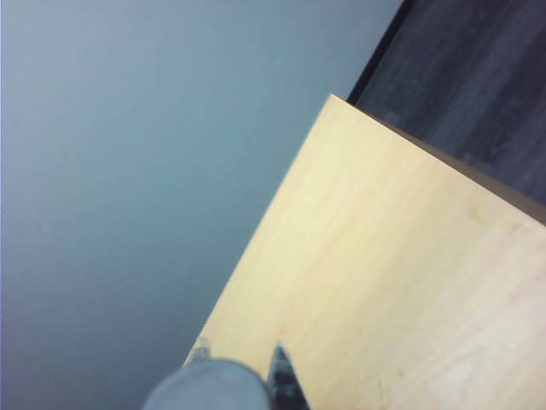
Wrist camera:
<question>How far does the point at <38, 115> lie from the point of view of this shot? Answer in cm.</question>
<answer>137 centimeters</answer>
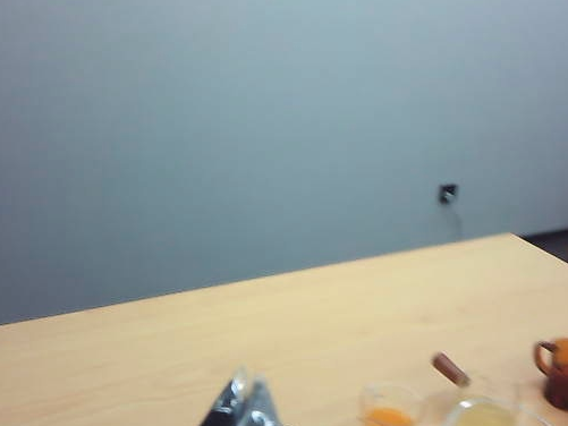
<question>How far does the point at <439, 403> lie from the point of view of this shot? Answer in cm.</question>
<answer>58 centimeters</answer>
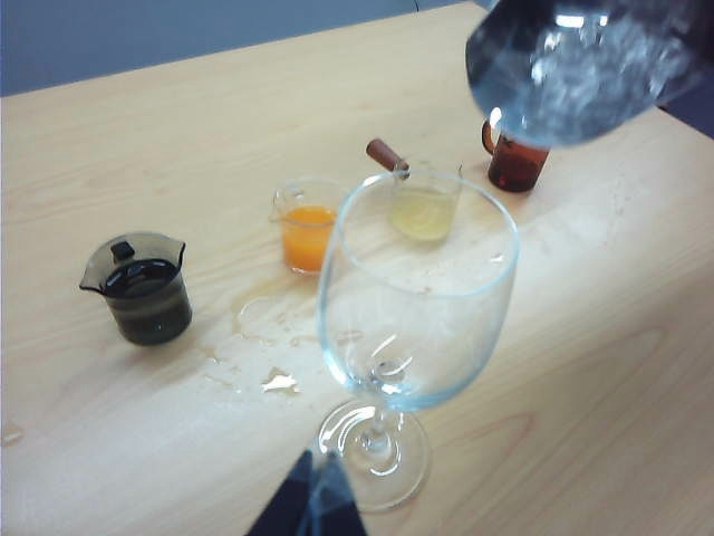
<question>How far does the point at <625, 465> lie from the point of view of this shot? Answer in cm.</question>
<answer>33 centimeters</answer>
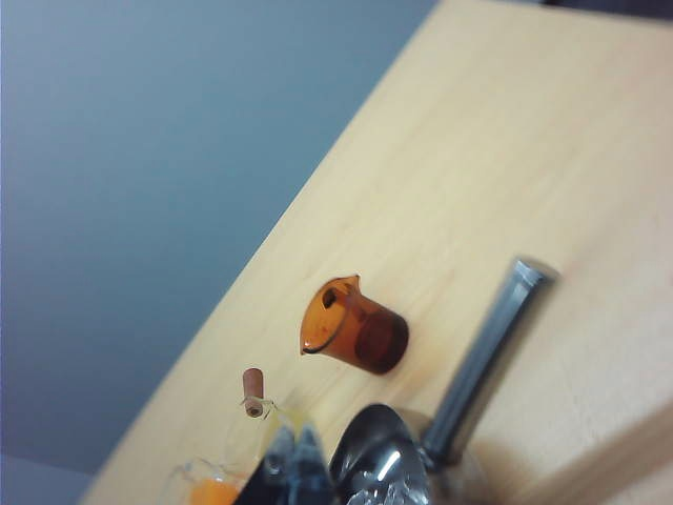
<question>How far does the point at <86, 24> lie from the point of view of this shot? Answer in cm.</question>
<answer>139 centimeters</answer>
